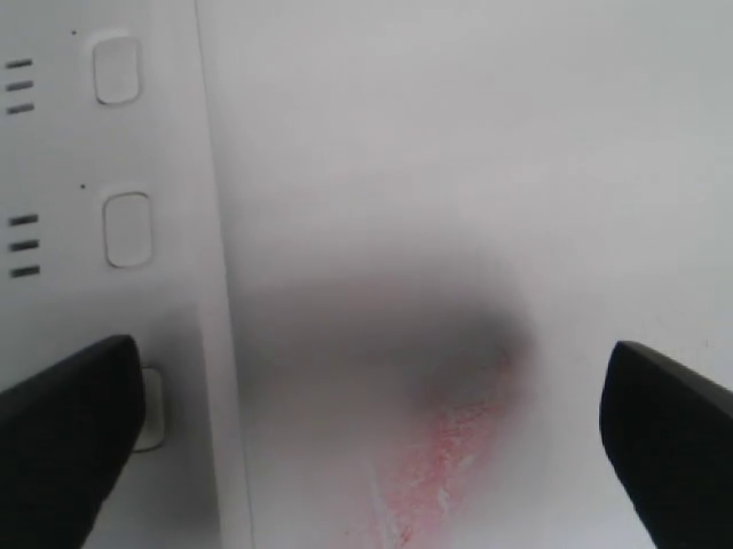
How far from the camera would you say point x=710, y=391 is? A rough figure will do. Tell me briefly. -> Looking through the camera, point x=710, y=391 is about 4 inches away.
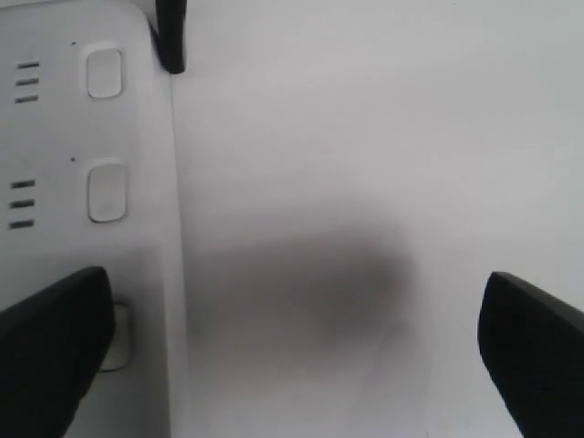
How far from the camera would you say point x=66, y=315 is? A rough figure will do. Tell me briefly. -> Looking through the camera, point x=66, y=315 is about 4 inches away.
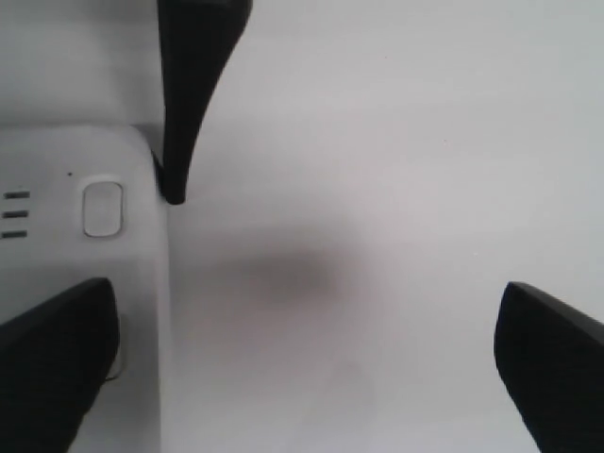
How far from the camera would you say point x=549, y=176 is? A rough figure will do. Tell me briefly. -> Looking through the camera, point x=549, y=176 is about 8 inches away.
